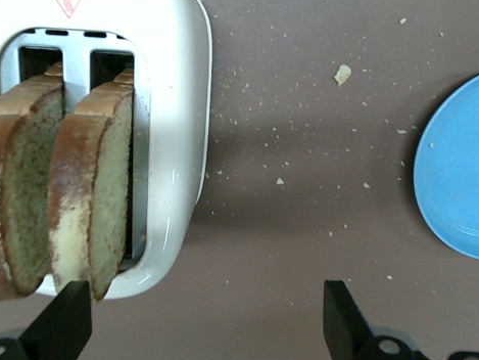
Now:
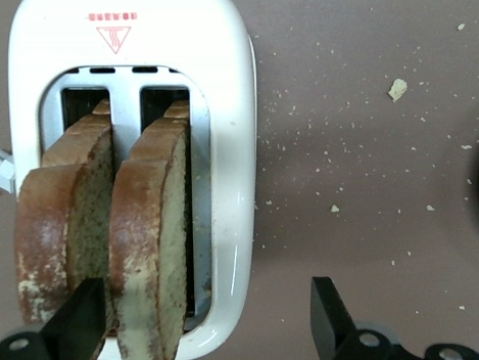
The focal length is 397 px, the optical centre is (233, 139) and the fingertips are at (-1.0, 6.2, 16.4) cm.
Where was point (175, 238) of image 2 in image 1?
[115, 190]
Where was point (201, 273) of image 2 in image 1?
[138, 220]
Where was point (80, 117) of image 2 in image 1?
[33, 75]
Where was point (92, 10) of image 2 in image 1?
out of view
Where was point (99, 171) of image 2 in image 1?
[43, 124]
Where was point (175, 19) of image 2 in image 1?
out of view
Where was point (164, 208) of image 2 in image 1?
[102, 157]
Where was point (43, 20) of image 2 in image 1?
out of view
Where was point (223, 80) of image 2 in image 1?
[164, 48]
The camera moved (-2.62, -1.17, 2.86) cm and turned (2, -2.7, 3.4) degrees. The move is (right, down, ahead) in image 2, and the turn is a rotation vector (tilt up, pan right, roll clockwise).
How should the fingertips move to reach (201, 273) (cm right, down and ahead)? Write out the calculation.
Same point in image 1: (138, 220)
Lens distortion: small
Without the rotation = (138, 220) rotated by (-2, 2.7, -3.4) degrees = (162, 239)
Parallax in x = 162 − 201 = -39 px
Pixels from centre = 162 − 233 = -71 px
Depth = (focal length × move right − pixels from centre × move ahead) ÷ parallax = (397 × (-2.62) − (-71) × 2.86) ÷ (-39) = (-1040.14 − (-203.06)) ÷ (-39) = -837.08 ÷ (-39) = 21.5 cm
Right of the camera = (x − centre x) × depth ÷ focal length = (201 − 233) × 21.5 ÷ 397 = -1.7 cm
Down from the camera = (y − centre y) × depth ÷ focal length = (273 − 139) × 21.5 ÷ 397 = 7.3 cm
Offset = (right, down, depth) − fingertips = (-1.7, 7.3, 21.5) − (-1.0, 6.2, 16.4) = (-0.7, 1.1, 5.1) cm
Between the fingers? no
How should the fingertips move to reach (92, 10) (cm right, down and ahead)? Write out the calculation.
Same point in image 1: out of view, so can't triangulate
Depth by eye ≈ 19.1 cm
Right of the camera = (x − centre x) × depth ÷ focal length = (92 − 233) × 19.1 ÷ 397 = -6.8 cm
Down from the camera = (y − centre y) × depth ÷ focal length = (10 − 139) × 19.1 ÷ 397 = -6.2 cm
Offset = (right, down, depth) − fingertips = (-6.8, -6.2, 19.1) − (-1.0, 6.2, 16.4) = (-5.8, -12.4, 2.7) cm
Between the fingers? no
